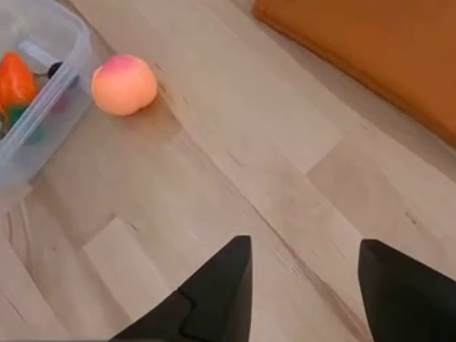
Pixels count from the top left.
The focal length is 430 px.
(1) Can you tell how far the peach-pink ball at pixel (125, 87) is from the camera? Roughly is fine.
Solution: Somewhere near 35 centimetres.
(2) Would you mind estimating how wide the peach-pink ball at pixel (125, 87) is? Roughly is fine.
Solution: I'd put it at 5 centimetres.
